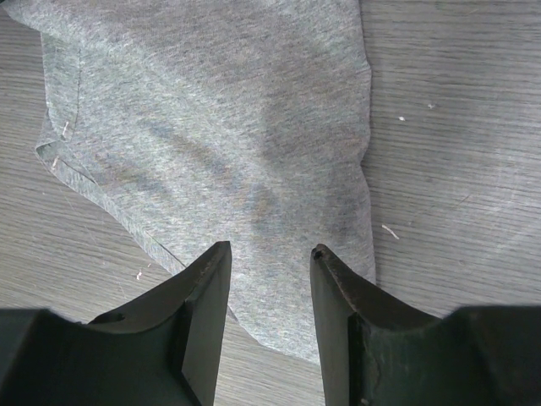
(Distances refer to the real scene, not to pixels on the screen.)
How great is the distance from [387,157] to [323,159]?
0.028 meters

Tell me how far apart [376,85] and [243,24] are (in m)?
0.063

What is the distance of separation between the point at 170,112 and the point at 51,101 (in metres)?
0.077

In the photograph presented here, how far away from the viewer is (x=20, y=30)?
0.650 ft

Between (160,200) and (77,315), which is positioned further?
(77,315)

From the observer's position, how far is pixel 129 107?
0.626ft

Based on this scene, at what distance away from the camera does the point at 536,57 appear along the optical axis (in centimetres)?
13.1

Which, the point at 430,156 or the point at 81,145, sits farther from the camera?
the point at 81,145

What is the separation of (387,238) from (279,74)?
88 millimetres

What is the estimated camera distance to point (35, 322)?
0.035 m

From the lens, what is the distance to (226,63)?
6.59 inches

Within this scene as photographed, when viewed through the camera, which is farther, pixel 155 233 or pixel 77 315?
pixel 77 315

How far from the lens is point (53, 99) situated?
0.205m

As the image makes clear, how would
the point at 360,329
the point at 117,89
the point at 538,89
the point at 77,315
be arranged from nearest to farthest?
the point at 360,329 < the point at 538,89 < the point at 117,89 < the point at 77,315

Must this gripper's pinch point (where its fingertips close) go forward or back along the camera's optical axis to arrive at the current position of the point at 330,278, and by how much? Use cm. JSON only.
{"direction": "back", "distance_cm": 4.7}

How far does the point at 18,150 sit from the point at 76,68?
72 millimetres

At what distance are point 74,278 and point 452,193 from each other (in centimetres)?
23.2

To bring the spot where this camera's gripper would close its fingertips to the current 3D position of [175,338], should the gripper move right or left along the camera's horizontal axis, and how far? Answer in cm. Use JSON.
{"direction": "left", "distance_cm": 1.7}

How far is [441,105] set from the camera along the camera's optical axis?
14.5cm

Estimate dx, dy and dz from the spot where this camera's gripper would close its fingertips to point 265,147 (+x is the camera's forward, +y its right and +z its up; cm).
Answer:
(2.4, -0.1, 4.6)

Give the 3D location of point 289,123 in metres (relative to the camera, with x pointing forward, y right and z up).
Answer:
(0.166, 0.009, 0.036)

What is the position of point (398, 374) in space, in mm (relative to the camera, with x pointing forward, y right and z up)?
(53, 19, -25)

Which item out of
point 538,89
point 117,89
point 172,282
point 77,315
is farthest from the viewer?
point 77,315

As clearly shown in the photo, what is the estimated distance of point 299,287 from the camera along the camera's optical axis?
19.0cm

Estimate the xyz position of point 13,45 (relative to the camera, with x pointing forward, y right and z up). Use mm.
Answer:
(202, -141, 87)

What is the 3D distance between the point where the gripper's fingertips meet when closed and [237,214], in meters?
0.045

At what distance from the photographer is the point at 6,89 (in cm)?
21.3
